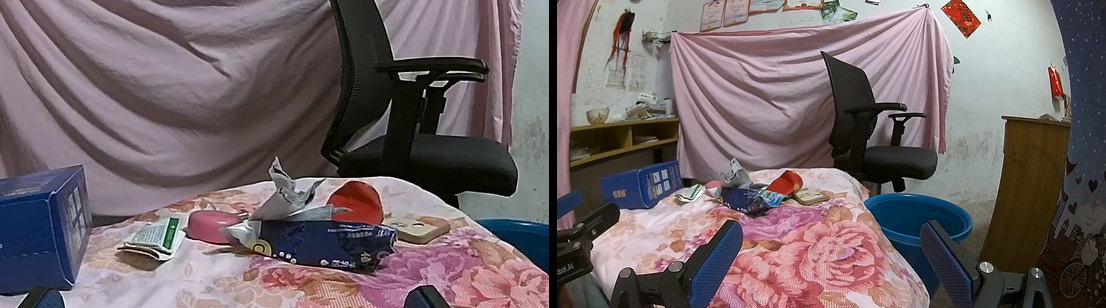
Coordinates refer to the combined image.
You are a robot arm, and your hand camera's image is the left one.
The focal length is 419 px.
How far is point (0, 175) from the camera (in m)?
1.212
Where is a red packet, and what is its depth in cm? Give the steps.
Position in the image: (357, 197)
Edge pixels: (328, 198), (382, 204)
Size in pixels = √((382 - 328)² + (204 - 198)²) = 54 px
Physical size ≈ 6.0 cm
Depth = focal length · physical size / size in pixels = 419 · 6.0 / 54 = 46.6 cm
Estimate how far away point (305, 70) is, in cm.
123.4
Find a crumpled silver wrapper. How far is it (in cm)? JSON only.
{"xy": [289, 192], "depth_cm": 34.4}
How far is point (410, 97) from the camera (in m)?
0.749
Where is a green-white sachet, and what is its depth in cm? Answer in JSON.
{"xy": [157, 240], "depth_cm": 38.5}
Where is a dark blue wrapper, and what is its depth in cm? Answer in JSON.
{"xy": [327, 246], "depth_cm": 33.8}
